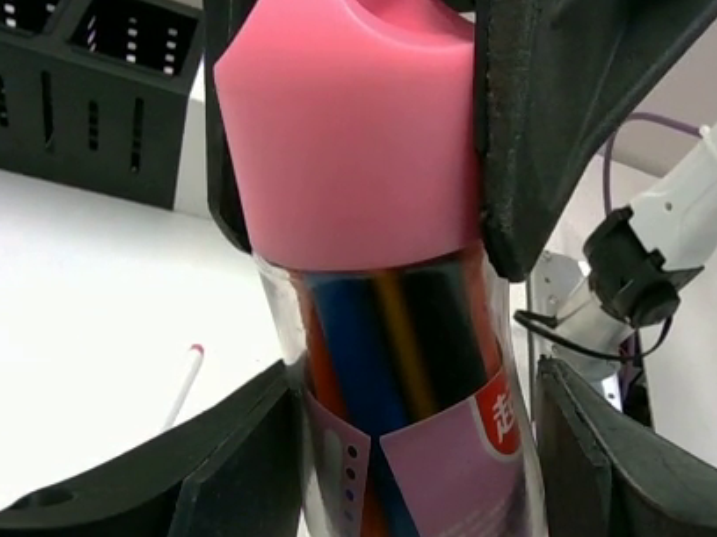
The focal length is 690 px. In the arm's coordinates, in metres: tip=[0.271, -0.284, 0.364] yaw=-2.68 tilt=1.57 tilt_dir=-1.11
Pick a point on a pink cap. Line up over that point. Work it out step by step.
Pink cap: pixel (348, 113)
Spot straight below the gripper: (420, 373)
Error right in the image ≈ -0.029 m
Error up in the image ≈ -0.007 m, ignoring height (the point only appears above the landing spot because of the viewpoint)
Image right, in the arm's axes = (cos(yaw), sin(yaw)) = (cos(-2.68), sin(-2.68)) = (-0.895, -0.445)
Image up, in the arm's axes = (-sin(yaw), cos(yaw)) = (0.445, -0.895)
Move = error right · image right + error up · image up = -0.029 · (-0.895, -0.445) + (-0.007) · (0.445, -0.895) = (0.023, 0.019) m
New position = tip + move = (0.271, -0.284) + (0.023, 0.019) = (0.294, -0.265) m
Length of the move = √(0.023² + 0.019²) = 0.030 m
Lined up already (within 0.02 m)? 0.030 ≥ 0.02, so no
